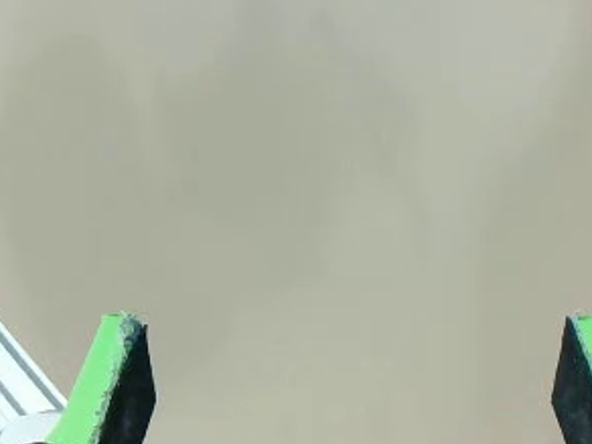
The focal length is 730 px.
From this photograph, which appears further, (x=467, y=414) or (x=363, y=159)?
(x=363, y=159)

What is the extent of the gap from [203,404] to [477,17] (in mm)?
318

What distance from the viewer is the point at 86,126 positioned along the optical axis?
50.3cm

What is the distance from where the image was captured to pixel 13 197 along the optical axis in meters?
0.494

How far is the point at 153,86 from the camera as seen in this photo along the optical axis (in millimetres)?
506

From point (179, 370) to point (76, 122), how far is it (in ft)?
0.633

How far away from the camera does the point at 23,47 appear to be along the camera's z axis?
534 mm

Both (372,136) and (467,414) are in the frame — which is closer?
(467,414)

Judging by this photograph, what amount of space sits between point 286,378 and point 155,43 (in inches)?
10.11

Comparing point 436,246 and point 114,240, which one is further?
point 114,240

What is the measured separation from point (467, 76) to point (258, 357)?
0.753 feet

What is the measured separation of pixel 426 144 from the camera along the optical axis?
466 millimetres

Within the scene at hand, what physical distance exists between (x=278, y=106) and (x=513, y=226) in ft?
0.570

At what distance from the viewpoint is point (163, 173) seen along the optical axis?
48.4 cm

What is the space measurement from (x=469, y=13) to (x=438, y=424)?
280 millimetres

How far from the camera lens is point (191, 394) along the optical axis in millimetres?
437

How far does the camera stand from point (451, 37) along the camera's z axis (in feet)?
1.599

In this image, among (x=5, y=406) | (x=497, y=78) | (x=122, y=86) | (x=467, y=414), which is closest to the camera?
(x=467, y=414)

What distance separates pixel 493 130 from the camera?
0.463m

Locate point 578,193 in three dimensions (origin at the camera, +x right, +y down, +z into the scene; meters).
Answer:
(0.179, -0.016, 0.442)

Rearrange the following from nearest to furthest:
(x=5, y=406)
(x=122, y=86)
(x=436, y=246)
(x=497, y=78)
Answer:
(x=436, y=246)
(x=497, y=78)
(x=122, y=86)
(x=5, y=406)

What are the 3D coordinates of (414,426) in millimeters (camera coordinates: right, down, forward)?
(68, 120, 414)

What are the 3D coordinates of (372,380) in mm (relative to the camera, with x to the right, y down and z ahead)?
(44, 94, 426)
